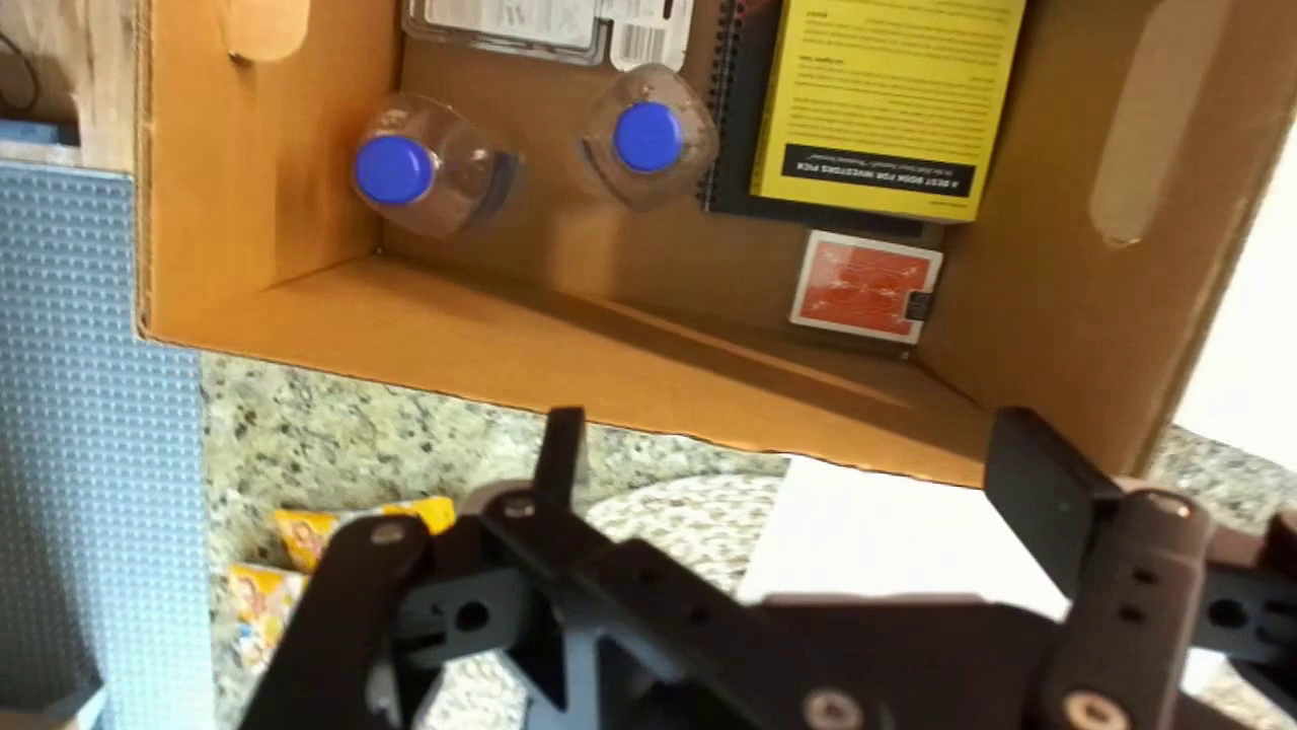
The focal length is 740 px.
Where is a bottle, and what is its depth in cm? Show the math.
Position in the image: (451, 172)
Opposite edges: (369, 128), (491, 215)
Apparent size = √((491 - 369)² + (215 - 128)²) = 150 px
Physical size ≈ 8.0 cm
Distance from the camera = focal length · physical size / apparent size = 740 · 8.0 / 150 = 39.5 cm
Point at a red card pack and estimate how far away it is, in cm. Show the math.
Position in the image: (866, 287)
Opposite edges: (798, 274), (930, 300)
Apparent size = √((930 - 798)² + (300 - 274)²) = 135 px
Physical size ≈ 9.4 cm
Distance from the camera = focal length · physical size / apparent size = 740 · 9.4 / 135 = 51.5 cm
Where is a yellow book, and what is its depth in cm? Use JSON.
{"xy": [892, 92], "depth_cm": 45.7}
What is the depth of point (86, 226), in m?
1.366
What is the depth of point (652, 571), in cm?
9.3
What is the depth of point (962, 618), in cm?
9.5
